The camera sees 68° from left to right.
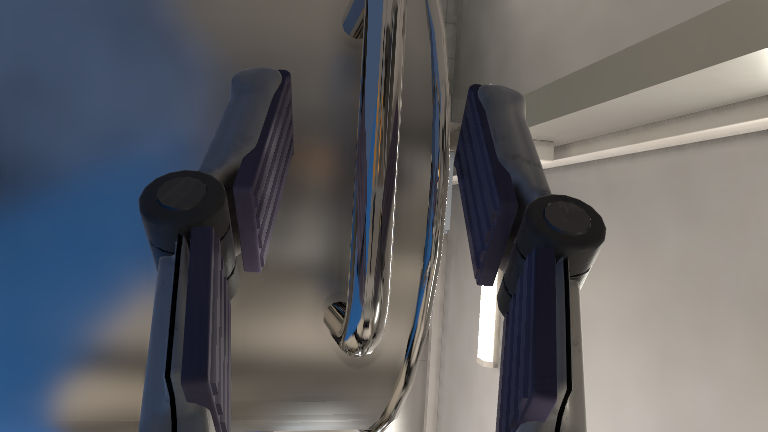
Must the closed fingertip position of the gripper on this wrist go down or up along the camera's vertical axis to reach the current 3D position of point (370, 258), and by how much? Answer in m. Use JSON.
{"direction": "down", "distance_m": 0.025}

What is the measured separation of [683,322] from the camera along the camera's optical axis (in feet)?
6.991

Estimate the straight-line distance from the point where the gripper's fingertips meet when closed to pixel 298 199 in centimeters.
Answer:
4.2

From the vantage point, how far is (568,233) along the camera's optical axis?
10.0 centimetres

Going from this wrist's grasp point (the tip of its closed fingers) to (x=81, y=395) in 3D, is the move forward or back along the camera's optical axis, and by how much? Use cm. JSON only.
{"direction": "forward", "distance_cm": 4.6}

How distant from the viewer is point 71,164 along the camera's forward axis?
0.506 feet

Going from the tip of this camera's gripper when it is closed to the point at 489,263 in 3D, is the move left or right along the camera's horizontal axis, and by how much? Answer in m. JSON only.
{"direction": "right", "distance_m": 0.023}

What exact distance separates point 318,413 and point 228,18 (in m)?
0.139

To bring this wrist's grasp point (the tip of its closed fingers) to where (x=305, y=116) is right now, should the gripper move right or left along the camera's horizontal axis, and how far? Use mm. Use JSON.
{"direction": "left", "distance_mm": 21}

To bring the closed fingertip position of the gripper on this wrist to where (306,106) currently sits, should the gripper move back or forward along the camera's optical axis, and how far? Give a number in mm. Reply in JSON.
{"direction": "forward", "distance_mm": 34}

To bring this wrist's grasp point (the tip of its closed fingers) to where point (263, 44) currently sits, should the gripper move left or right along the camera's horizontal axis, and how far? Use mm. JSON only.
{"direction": "left", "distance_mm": 34}

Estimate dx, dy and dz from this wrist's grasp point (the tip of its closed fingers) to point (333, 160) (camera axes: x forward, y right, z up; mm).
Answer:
(34, -13, 1)

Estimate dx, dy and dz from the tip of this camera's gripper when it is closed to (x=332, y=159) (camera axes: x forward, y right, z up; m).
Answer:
(0.034, -0.013, 0.001)

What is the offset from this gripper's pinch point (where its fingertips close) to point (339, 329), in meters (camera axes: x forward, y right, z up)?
(0.008, -0.009, -0.044)

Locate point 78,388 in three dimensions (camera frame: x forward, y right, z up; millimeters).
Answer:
(179, -96, -54)

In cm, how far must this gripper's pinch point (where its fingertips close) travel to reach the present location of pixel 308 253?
4.9

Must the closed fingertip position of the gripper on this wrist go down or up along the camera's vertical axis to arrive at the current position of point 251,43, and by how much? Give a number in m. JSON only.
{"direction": "up", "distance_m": 0.036}

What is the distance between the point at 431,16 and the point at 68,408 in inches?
6.89

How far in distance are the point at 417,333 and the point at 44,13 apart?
0.470 feet

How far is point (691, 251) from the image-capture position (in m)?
2.114
